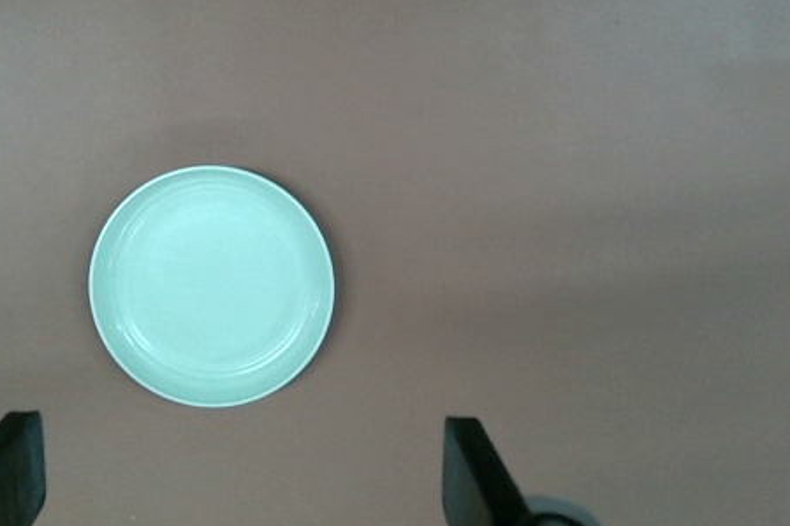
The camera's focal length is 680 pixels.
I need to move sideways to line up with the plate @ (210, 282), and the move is 56 millimeters left.
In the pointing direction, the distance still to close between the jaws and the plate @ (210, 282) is 403 millimeters.
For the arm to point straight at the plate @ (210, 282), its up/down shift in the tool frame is 70 millimeters down.
